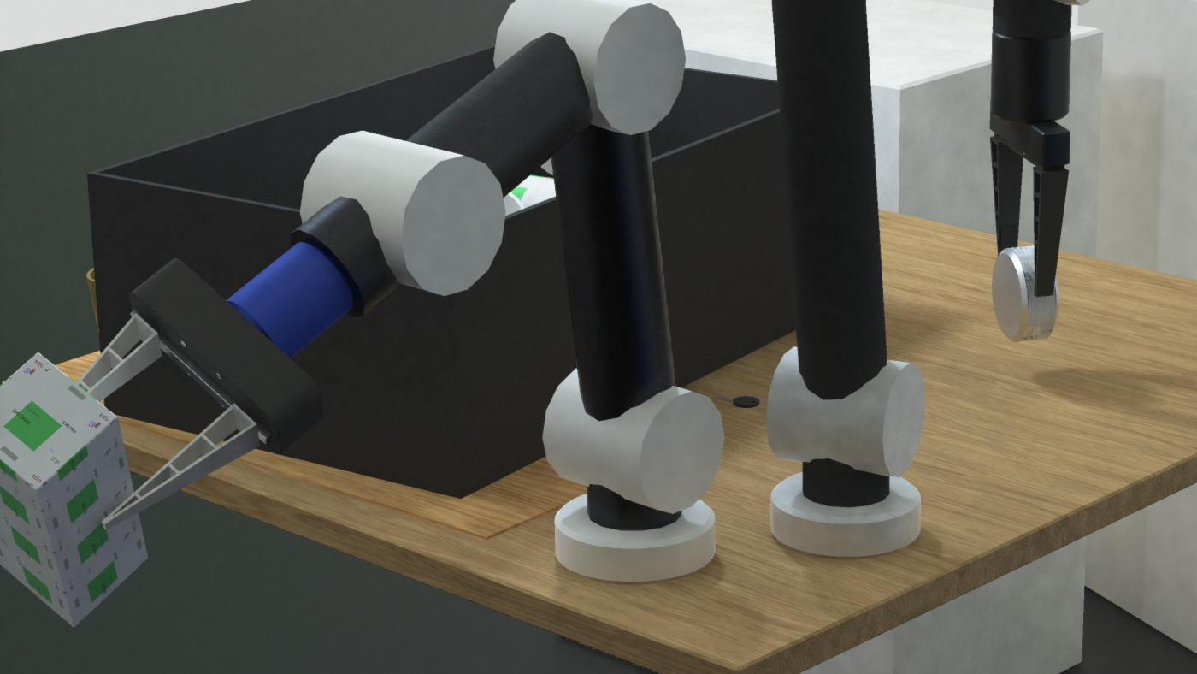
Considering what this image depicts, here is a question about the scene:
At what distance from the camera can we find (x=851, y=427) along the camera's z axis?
228.0cm

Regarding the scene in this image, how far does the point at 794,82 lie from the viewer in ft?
7.143

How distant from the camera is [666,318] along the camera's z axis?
7.373ft

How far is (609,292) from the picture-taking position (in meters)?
2.207

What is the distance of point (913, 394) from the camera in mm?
2318

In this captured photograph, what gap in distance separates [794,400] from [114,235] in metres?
0.656

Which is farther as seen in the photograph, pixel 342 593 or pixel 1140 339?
pixel 342 593

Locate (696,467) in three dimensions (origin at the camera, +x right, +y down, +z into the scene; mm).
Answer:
(75, 99, 2275)

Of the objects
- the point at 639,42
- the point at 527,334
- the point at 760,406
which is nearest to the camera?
the point at 639,42

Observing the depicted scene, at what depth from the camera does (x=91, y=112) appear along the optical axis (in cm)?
709.9

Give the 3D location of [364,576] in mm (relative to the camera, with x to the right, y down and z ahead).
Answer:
(-341, 348, 4352)

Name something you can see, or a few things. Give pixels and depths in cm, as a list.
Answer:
- key (741, 401): 265.3 cm
- can (1021, 298): 264.8 cm

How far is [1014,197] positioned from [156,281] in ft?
3.289

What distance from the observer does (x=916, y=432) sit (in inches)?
91.98

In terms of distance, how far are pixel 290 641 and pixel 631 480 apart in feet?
6.467

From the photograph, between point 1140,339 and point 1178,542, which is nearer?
point 1140,339

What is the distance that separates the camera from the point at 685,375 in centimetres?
269.4

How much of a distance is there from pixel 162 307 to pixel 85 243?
13.638 ft
